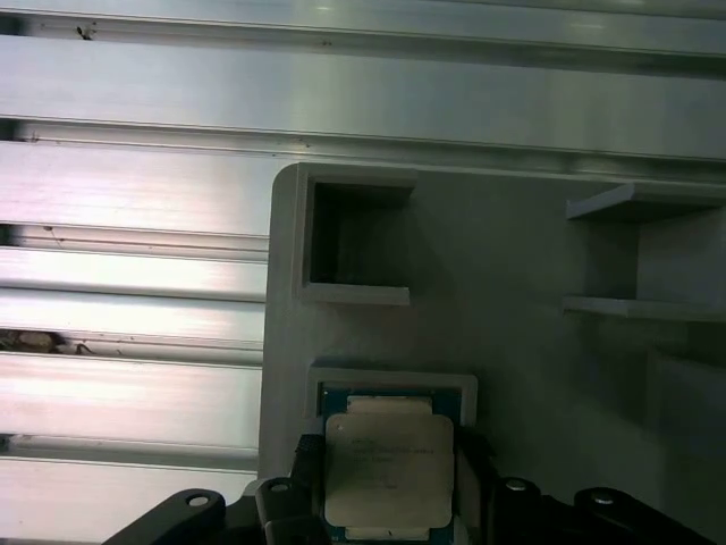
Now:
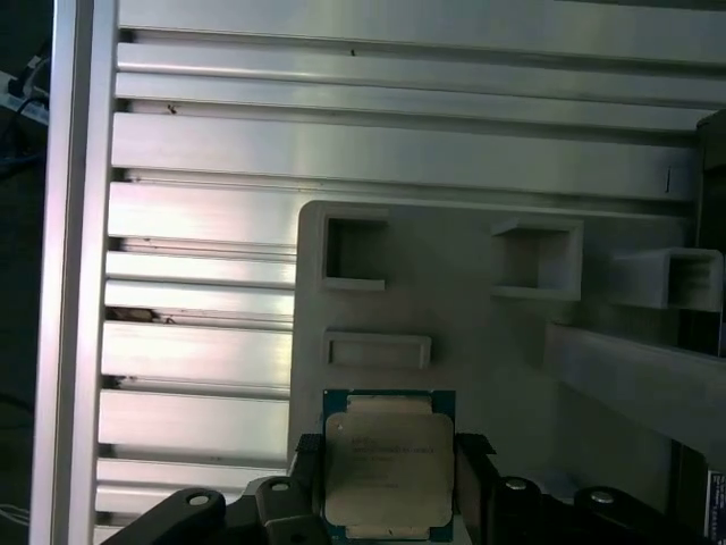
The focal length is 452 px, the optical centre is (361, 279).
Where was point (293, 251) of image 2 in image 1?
[264, 245]
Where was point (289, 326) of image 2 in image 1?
[256, 357]
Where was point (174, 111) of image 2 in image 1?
[87, 37]
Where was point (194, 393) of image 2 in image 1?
[116, 459]
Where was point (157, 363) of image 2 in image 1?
[59, 414]
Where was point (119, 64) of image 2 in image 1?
out of view
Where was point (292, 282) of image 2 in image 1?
[262, 291]
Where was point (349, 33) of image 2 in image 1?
out of view
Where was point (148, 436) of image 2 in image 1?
[44, 525]
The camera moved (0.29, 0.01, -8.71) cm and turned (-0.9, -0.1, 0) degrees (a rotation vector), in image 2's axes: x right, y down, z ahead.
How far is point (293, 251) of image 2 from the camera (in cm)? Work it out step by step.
Same point in image 1: (264, 245)
Lens distortion: small
Corrected for the turn = (264, 245) rotated by (0.9, 0.1, 0) degrees = (265, 238)
Shift in x = 265 − 293 = -28 px
Pixels from centre = 265 − 361 = -96 px
Depth = (focal length × move right − pixels from centre × move ahead) ÷ shift = (452 × 0.29 − (-96) × (-8.71)) ÷ (-28) = (131.08 − 836.16) ÷ (-28) = -705.08 ÷ (-28) = 25.2 cm
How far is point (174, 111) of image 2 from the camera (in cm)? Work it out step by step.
Same point in image 1: (87, 37)
Lens distortion: small
Corrected for the turn = (87, 37) rotated by (0.9, 0.1, 0) degrees = (86, 28)
Shift in x = 86 − 174 = -88 px
Pixels from centre = 86 − 361 = -275 px
Depth = (focal length × move right − pixels from centre × move ahead) ÷ shift = (452 × 0.29 − (-275) × (-8.71)) ÷ (-88) = (131.08 − 2395.25) ÷ (-88) = -2264.17 ÷ (-88) = 25.7 cm
